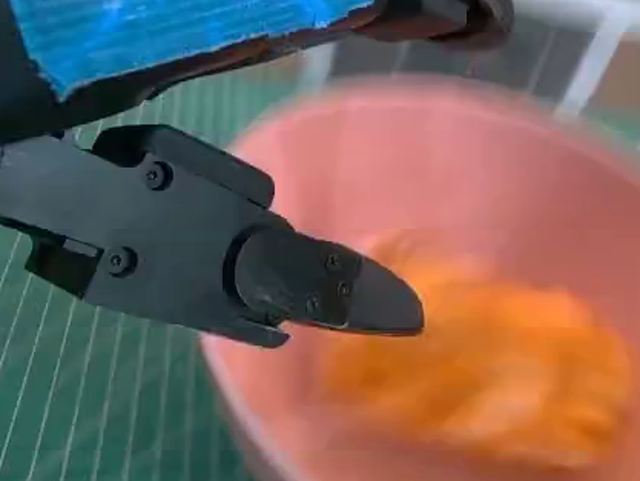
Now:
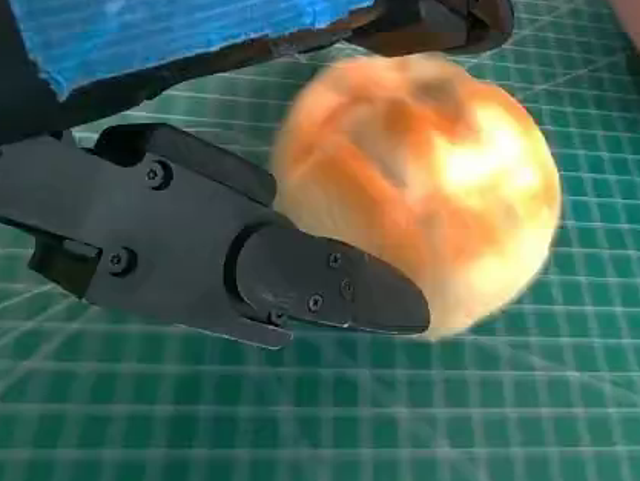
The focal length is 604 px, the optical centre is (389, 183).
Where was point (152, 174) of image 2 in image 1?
on the gripper
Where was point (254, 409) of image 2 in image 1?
out of view
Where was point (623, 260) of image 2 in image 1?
out of view
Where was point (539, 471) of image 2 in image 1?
out of view
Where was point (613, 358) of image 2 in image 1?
out of view
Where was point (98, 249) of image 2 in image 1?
on the gripper
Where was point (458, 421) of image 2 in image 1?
out of view
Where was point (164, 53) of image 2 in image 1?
on the gripper
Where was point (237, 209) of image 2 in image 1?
on the gripper
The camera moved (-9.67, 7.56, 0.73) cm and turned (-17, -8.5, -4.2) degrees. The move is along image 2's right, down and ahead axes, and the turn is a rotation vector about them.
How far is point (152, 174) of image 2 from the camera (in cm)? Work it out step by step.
In image 1: it moves with the camera, so can't triangulate
Depth ≈ 7.7 cm
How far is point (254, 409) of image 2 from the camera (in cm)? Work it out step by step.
In image 1: out of view, so can't triangulate
Depth ≈ 14.1 cm
